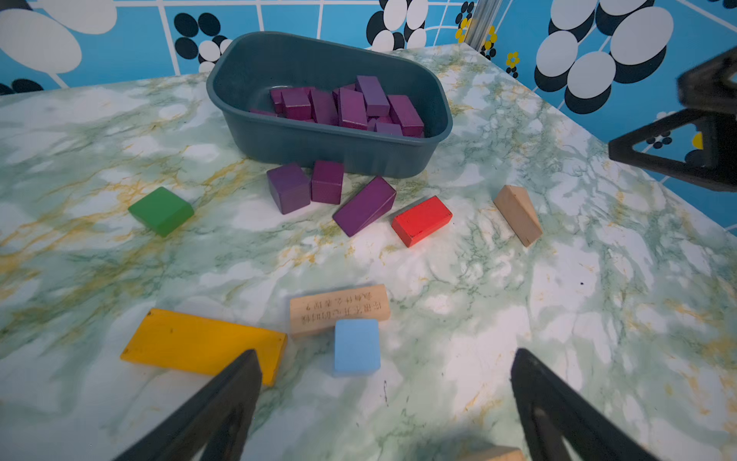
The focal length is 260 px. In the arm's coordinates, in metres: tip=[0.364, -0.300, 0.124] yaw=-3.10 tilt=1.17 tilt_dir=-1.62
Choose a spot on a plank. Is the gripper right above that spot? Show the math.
Plank: pixel (191, 342)
Going straight down, the gripper lands at: (349, 400)
Gap right in the image ≈ -0.105 m
Gap up in the image ≈ 0.026 m
Image right, in the arm's axes = (cos(yaw), sin(yaw)) = (cos(-3.10), sin(-3.10)) = (-0.999, -0.042)
Image up, in the arm's axes = (-sin(yaw), cos(yaw)) = (0.042, -0.999)
Move = gap right × image right + gap up × image up = -0.105 × (-0.999, -0.042) + 0.026 × (0.042, -0.999) = (0.106, -0.022) m
Goal = tip + move = (0.364, -0.300) + (0.106, -0.022) = (0.470, -0.322) m
Distance to move = √(0.106² + (-0.022)²) = 0.108 m
Lined up (within 0.02 m)? 0.108 ≥ 0.02, so no
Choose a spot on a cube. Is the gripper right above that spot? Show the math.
Cube: pixel (357, 350)
Going straight down, the gripper lands at: (349, 400)
Gap right in the image ≈ 0.001 m
Gap up in the image ≈ 0.024 m
Image right, in the arm's axes = (cos(yaw), sin(yaw)) = (cos(-3.10), sin(-3.10)) = (-0.999, -0.042)
Image up, in the arm's axes = (-sin(yaw), cos(yaw)) = (0.042, -0.999)
Move = gap right × image right + gap up × image up = 0.001 × (-0.999, -0.042) + 0.024 × (0.042, -0.999) = (0.000, -0.024) m
Goal = tip + move = (0.364, -0.300) + (0.000, -0.024) = (0.364, -0.324) m
Distance to move = √(0.000² + (-0.024)²) = 0.024 m
Lined up (within 0.02 m)? 0.024 ≥ 0.02, so no
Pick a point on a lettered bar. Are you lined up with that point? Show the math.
Lettered bar: pixel (339, 309)
Going straight down, the gripper lands at: (349, 400)
Gap right in the image ≈ -0.013 m
Gap up in the image ≈ 0.054 m
Image right, in the arm's axes = (cos(yaw), sin(yaw)) = (cos(-3.10), sin(-3.10)) = (-0.999, -0.042)
Image up, in the arm's axes = (-sin(yaw), cos(yaw)) = (0.042, -0.999)
Move = gap right × image right + gap up × image up = -0.013 × (-0.999, -0.042) + 0.054 × (0.042, -0.999) = (0.015, -0.053) m
Goal = tip + move = (0.364, -0.300) + (0.015, -0.053) = (0.379, -0.353) m
Distance to move = √(0.015² + (-0.053)²) = 0.055 m
Lined up (within 0.02 m)? 0.055 ≥ 0.02, so no
